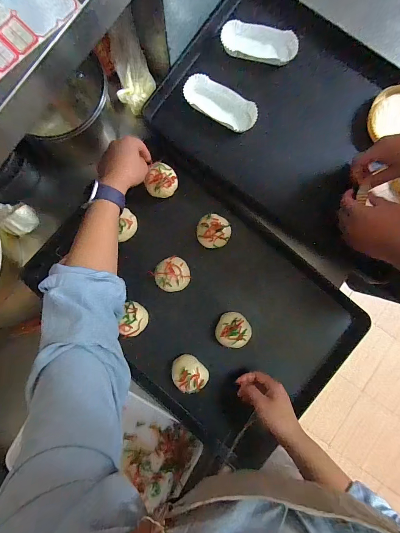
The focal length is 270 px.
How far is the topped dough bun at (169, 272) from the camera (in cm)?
54.0
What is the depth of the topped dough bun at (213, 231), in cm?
54.8
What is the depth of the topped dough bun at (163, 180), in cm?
55.4
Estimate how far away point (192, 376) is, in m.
0.512
